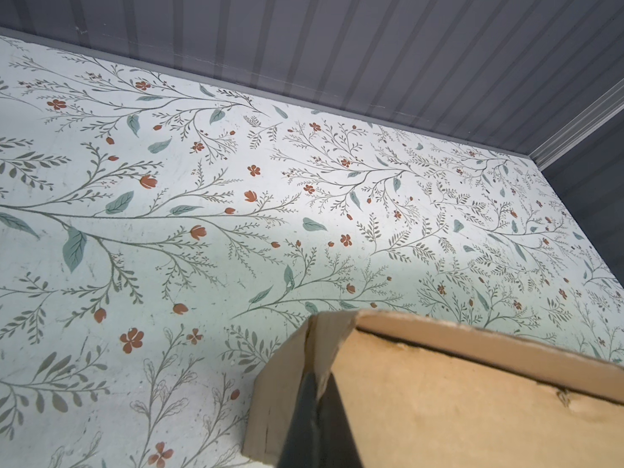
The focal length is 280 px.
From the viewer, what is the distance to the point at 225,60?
0.432 m

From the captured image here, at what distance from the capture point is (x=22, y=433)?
186mm

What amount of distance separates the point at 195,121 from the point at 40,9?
0.222m

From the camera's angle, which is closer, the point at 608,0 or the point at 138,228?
the point at 138,228

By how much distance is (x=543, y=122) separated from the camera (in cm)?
66.1

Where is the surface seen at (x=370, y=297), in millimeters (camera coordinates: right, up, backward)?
(67, -68, -329)

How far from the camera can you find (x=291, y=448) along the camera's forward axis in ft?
0.216

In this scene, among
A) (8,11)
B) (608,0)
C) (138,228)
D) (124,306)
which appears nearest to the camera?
(124,306)

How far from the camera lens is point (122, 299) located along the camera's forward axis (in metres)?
0.241

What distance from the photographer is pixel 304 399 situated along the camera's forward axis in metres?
0.081

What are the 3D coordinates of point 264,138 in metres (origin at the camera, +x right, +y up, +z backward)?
(-0.065, 0.125, -0.395)

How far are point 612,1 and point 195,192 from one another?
2.327 feet

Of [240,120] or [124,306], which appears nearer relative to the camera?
[124,306]

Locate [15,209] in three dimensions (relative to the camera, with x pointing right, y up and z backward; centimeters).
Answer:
(-25.0, 2.0, -24.5)

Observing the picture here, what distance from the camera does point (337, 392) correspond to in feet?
0.277

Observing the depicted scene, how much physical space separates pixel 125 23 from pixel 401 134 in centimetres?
45.4

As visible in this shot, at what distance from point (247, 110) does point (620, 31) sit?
682mm

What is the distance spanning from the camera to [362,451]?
122mm

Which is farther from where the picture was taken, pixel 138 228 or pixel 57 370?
pixel 138 228

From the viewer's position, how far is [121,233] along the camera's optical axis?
26.6 centimetres

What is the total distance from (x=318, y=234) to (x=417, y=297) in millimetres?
144

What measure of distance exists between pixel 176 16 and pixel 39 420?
42.6 centimetres

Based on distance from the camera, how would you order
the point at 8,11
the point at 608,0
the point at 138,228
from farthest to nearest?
1. the point at 608,0
2. the point at 8,11
3. the point at 138,228
